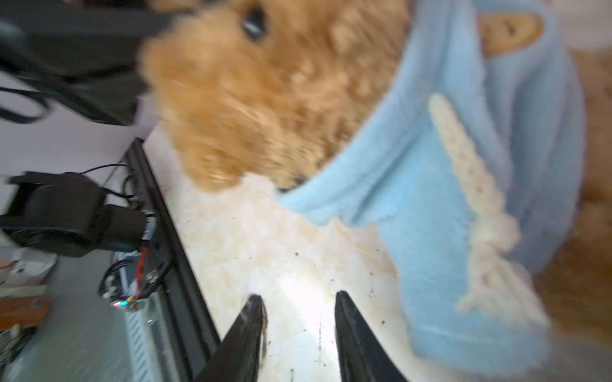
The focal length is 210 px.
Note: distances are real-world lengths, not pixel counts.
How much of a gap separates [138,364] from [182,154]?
1.053 ft

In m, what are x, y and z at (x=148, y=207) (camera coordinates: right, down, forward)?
(-0.262, 0.043, 0.378)

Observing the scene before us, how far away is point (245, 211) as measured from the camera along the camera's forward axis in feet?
0.888

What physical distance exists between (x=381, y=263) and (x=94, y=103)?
207mm

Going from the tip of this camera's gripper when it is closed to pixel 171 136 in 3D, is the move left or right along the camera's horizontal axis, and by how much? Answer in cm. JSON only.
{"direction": "left", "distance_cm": 5.3}

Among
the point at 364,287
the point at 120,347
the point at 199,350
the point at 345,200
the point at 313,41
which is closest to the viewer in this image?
the point at 313,41

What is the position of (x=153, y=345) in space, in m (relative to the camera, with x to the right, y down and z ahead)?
(-0.178, 0.192, 0.266)

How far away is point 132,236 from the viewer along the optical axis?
0.315m

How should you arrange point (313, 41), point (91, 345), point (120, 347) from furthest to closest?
point (91, 345)
point (120, 347)
point (313, 41)

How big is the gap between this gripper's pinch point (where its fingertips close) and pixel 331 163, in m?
0.060

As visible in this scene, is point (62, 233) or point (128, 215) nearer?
point (62, 233)

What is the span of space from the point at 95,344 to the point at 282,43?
0.488 metres

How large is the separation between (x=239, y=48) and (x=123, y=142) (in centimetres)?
63.6

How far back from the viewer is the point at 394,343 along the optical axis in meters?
0.153

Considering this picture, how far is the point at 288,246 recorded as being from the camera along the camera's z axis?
22.3 cm

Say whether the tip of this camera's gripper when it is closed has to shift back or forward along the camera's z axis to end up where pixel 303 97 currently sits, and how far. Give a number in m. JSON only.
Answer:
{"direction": "back", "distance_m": 0.020}

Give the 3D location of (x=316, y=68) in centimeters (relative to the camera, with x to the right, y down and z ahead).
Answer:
(0.6, -3.4, 7.0)

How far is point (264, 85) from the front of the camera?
0.244 ft

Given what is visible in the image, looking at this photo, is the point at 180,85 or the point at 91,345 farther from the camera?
the point at 91,345

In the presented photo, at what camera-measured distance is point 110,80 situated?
0.317ft

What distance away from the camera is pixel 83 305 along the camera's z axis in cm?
39.0

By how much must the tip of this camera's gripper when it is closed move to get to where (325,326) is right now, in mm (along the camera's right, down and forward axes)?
(25, 64, 85)

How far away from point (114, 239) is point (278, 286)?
251mm

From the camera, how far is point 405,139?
0.074 m

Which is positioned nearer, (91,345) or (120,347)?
(120,347)

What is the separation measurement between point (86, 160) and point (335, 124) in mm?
684

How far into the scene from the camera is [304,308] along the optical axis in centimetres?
19.3
